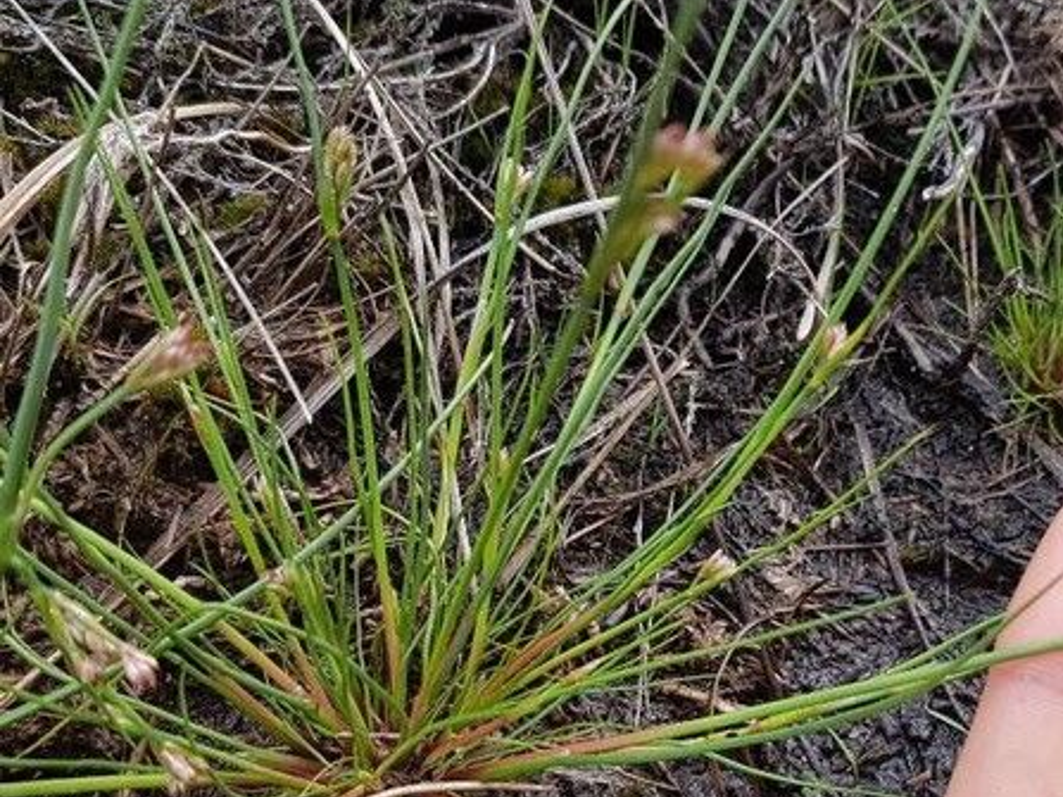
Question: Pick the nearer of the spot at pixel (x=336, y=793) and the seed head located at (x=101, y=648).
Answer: The seed head located at (x=101, y=648)

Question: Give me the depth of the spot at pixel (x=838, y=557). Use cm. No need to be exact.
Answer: 34 centimetres

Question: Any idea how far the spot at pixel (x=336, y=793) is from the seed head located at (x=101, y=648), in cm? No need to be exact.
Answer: 7 centimetres

